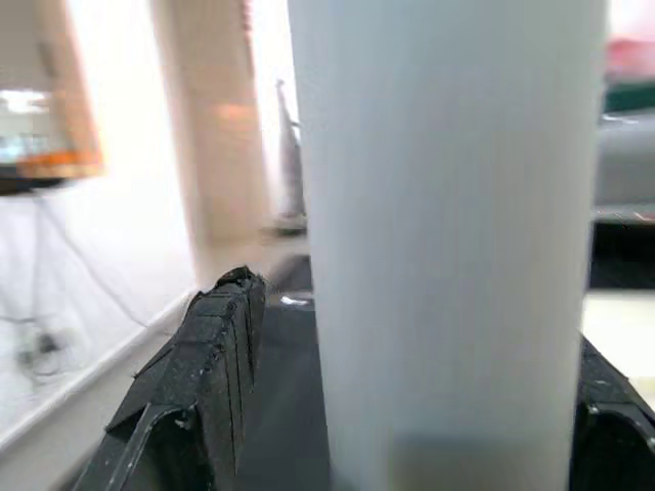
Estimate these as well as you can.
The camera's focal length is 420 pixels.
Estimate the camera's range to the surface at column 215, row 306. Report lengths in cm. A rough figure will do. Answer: I'd say 8 centimeters.
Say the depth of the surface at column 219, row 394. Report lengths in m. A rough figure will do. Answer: I'd say 0.07 meters.
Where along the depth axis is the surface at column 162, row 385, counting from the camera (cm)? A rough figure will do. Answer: Depth: 6 centimeters.
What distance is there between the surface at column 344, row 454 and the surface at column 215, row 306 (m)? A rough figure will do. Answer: It's about 0.04 meters.
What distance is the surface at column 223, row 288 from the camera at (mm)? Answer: 88 millimeters from the camera.
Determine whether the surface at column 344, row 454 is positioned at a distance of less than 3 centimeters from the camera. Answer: No.
